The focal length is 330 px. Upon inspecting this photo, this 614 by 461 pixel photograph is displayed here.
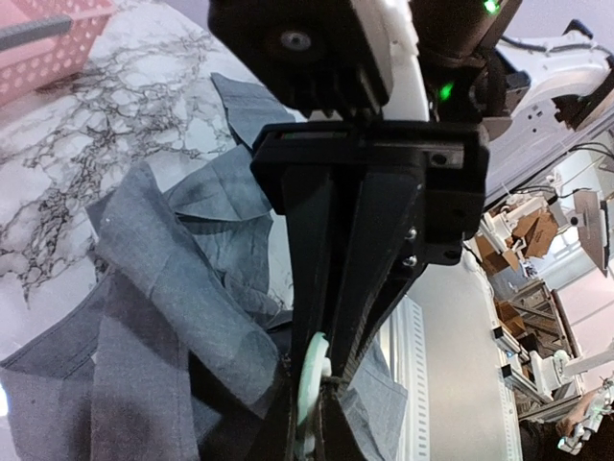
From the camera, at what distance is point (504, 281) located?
3.760 metres

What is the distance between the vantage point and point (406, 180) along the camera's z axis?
0.104m

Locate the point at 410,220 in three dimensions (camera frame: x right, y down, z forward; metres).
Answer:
(0.035, -0.002, 0.104)

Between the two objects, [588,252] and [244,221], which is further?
[588,252]

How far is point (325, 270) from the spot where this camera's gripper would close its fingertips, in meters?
0.042

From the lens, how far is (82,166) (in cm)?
21.9

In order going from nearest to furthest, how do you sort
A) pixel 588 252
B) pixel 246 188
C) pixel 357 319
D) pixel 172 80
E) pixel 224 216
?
pixel 357 319 → pixel 224 216 → pixel 246 188 → pixel 172 80 → pixel 588 252

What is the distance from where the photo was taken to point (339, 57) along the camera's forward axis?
0.072 metres

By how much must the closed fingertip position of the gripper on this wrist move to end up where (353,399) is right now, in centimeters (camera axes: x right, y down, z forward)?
(4.5, 10.7, 17.8)

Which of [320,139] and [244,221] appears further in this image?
[244,221]

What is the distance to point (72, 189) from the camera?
20.5 cm

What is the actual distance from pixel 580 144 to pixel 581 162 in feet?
13.012

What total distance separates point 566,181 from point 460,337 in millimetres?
4164

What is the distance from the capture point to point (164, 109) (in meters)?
0.320

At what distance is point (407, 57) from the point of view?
0.320 feet

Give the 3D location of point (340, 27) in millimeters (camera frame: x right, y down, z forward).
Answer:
(8, -43, 62)

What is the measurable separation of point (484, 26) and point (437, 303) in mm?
515

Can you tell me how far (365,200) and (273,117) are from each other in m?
0.369

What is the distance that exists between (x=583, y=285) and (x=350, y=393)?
361.2cm

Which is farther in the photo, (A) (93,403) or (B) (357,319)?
(A) (93,403)

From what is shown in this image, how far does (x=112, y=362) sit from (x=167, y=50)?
15.74 inches

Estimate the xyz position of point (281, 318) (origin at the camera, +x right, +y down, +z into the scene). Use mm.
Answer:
(-19, 77, 265)

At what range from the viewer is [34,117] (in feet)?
0.660

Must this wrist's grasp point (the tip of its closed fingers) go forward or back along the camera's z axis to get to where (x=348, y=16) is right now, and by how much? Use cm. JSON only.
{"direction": "back", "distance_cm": 3.4}

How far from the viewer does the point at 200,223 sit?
26.5cm

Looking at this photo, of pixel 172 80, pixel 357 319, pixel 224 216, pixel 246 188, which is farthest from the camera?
pixel 172 80

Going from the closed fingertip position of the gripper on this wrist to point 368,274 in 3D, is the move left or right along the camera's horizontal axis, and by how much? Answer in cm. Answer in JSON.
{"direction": "right", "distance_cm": 2.0}
